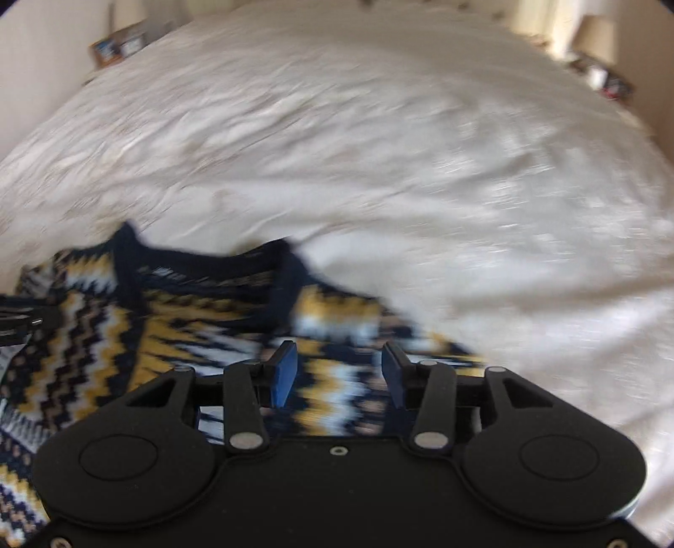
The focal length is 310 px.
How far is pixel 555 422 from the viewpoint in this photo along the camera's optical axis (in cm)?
5.4

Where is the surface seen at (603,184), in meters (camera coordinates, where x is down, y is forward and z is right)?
(-0.151, 0.363, 0.430)

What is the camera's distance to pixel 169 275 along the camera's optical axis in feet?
0.80

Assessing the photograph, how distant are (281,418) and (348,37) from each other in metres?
0.95

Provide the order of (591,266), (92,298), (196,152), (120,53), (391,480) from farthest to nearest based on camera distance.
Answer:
1. (120,53)
2. (196,152)
3. (591,266)
4. (92,298)
5. (391,480)

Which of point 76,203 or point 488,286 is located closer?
point 488,286

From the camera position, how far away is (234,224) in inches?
10.95

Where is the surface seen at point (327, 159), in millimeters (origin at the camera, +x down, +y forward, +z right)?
(-133, 337, -16)

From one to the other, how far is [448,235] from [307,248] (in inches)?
5.09

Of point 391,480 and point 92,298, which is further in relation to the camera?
point 92,298

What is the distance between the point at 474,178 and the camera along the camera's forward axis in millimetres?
337

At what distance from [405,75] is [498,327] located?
56.2 centimetres

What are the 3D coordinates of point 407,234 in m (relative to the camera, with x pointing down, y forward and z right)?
(-0.038, 0.274, 0.059)

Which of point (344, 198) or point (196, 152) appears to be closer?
point (344, 198)

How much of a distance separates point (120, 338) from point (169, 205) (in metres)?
0.16

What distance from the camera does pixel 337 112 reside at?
0.41 meters

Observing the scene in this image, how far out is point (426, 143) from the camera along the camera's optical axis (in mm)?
376

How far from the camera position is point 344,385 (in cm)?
19.5

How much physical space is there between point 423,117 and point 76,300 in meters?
0.50

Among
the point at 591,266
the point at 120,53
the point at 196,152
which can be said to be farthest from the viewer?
the point at 120,53

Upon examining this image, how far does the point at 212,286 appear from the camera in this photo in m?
0.24

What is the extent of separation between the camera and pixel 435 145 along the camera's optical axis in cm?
37.6

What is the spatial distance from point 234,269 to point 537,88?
0.84m
